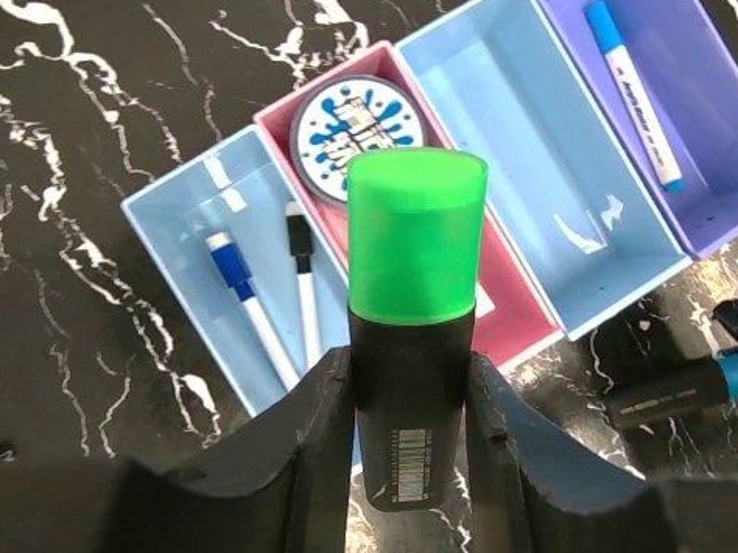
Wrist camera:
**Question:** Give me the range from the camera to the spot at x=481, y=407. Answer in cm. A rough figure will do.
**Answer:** The spot at x=481, y=407 appears at a camera distance of 10 cm.

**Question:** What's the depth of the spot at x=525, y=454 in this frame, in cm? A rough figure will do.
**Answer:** Relative to the camera, the spot at x=525, y=454 sits at a depth of 8 cm.

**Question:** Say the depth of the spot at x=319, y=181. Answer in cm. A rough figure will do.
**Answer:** The distance from the camera to the spot at x=319, y=181 is 29 cm.

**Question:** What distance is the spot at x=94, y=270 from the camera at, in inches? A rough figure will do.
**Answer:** In camera coordinates, the spot at x=94, y=270 has a depth of 14 in.

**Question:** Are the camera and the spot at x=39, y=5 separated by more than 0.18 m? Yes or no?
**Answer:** yes

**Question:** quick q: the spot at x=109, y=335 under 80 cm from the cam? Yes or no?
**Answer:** yes

